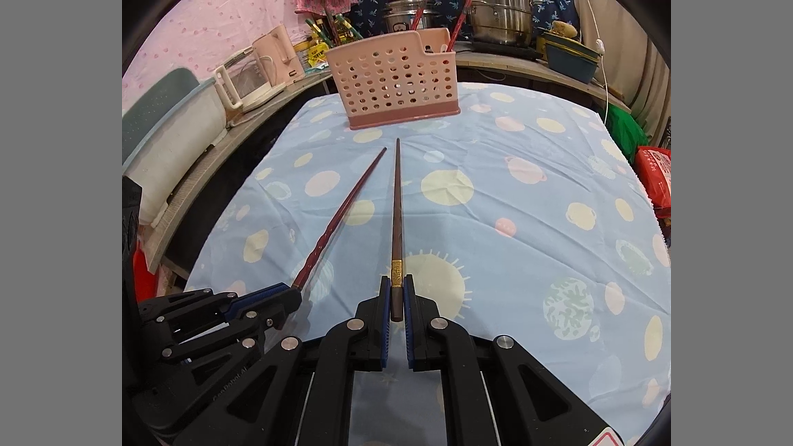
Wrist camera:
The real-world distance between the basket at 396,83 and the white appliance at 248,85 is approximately 54 cm.
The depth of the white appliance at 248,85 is 41 cm.
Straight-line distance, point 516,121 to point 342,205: 28 cm.
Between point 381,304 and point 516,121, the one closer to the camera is point 381,304.
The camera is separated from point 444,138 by 25 cm.
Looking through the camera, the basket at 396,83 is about 25 cm away.
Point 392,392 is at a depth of 11 cm.
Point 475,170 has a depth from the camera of 21 cm.
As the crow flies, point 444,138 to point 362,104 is 14 cm.
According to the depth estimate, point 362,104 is 28 cm from the camera.
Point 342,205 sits 21 cm from the camera.
